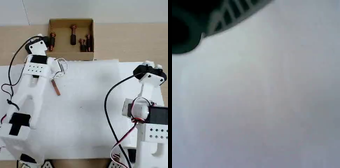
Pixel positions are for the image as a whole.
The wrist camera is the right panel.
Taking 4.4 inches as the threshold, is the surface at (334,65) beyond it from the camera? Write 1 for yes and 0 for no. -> 1
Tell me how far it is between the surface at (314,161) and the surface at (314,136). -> Roughly 1.5 inches.
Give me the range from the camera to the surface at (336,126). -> Roughly 8.7 inches.
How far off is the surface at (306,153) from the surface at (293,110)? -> Roughly 2.6 inches.
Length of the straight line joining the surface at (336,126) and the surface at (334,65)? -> Roughly 3.3 inches.
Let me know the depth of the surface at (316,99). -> Roughly 8.7 inches.
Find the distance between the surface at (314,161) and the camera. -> Roughly 9.1 inches.
